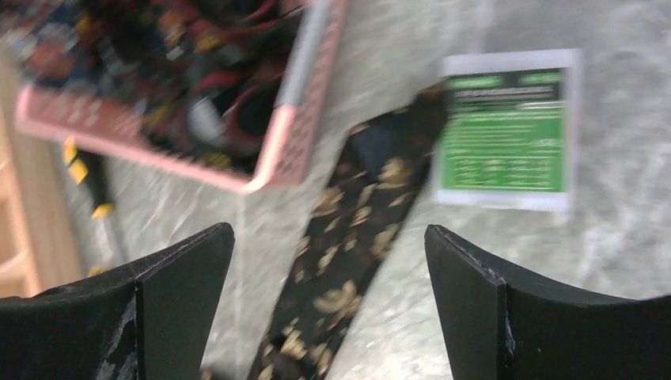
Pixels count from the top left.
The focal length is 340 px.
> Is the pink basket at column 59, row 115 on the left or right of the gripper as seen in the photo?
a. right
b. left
b.
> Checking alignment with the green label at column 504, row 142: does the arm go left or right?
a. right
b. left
a.
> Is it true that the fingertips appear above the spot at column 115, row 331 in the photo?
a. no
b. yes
b.
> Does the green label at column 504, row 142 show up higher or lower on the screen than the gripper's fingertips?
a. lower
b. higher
b.
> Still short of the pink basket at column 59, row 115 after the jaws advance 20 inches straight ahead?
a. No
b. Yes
a.
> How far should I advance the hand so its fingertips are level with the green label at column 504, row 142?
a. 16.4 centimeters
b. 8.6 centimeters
b.
